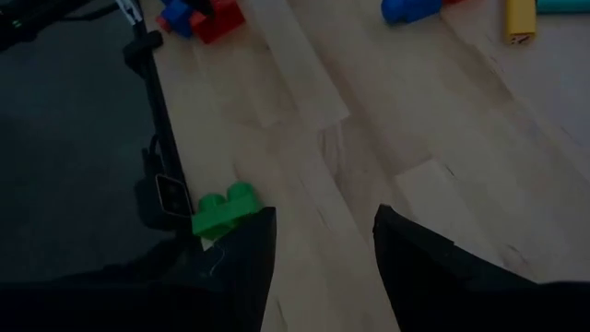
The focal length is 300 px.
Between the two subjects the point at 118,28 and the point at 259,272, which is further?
the point at 118,28

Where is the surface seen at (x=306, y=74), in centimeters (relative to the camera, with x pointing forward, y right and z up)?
(34.3, 1.0, 10.7)

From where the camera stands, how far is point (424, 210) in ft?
0.865

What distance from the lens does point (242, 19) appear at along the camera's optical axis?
15.44 inches

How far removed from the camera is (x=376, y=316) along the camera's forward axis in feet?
0.806

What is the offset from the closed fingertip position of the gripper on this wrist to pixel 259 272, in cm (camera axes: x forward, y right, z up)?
(-3.0, -2.1, -1.0)

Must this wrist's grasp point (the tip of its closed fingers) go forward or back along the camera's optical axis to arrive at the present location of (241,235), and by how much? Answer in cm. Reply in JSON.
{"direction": "back", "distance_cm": 3.0}

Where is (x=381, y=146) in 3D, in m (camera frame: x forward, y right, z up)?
(0.293, 0.081, 0.021)

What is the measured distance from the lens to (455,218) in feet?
0.838

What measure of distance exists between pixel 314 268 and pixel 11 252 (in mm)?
377

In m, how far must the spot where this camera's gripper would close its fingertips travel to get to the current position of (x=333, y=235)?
0.174

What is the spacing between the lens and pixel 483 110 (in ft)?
0.920

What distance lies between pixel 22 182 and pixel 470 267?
0.527 meters

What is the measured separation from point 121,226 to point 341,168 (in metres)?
0.253

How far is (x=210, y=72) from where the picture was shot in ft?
1.249

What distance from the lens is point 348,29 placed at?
1.149 feet

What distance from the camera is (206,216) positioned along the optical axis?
27.9 centimetres

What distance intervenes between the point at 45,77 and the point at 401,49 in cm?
52.5

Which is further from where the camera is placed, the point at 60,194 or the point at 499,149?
the point at 60,194

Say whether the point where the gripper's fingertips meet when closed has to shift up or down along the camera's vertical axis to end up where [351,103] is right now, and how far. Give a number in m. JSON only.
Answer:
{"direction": "up", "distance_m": 0.086}

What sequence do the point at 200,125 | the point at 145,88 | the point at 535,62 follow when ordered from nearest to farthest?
the point at 535,62
the point at 200,125
the point at 145,88

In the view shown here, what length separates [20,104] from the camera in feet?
1.485

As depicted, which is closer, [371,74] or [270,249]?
[270,249]

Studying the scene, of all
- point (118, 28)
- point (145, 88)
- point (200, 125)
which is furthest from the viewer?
point (118, 28)

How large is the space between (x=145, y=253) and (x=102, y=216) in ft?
0.263

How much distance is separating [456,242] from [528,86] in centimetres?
16.4

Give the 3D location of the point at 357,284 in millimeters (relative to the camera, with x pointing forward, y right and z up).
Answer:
(257, 51, -101)
